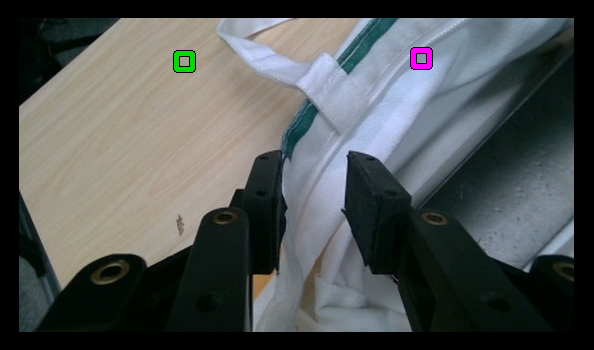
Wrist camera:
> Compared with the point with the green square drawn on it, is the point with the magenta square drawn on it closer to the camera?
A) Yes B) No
A
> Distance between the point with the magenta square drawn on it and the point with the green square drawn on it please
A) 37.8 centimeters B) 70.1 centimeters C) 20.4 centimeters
C
